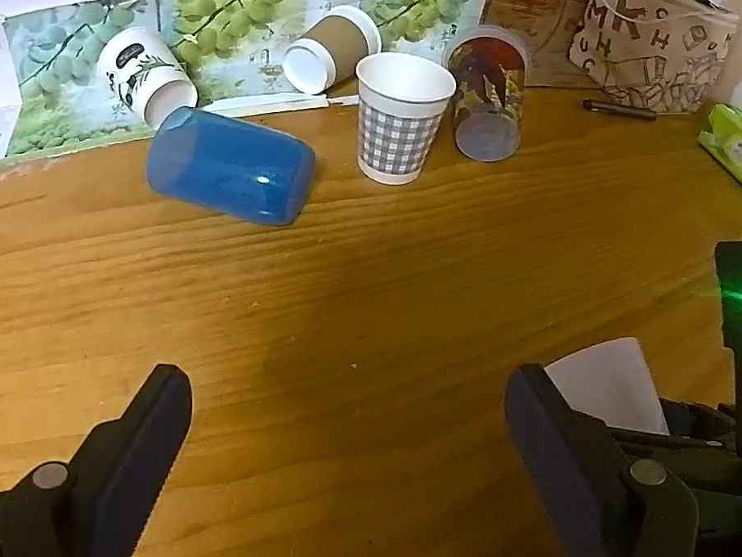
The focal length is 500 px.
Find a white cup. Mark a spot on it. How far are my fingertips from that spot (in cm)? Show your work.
Where the fingertips would meet: pixel (341, 371), depth ≈ 13.1 cm
White cup: pixel (407, 91), depth ≈ 34.4 cm
Ahead = object depth − fingertip depth = 34.4 − 13.1 = 21.3 cm
Right of the fingertips ≈ 4.6 cm
Down from the fingertips ≈ -14.0 cm
Total distance = √(ahead² + right² + down²) = √(21.3² + 4.6² + (-14.0)²) = 25.9 cm
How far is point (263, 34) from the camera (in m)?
0.47
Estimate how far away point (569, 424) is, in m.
0.08
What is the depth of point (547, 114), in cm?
49.0
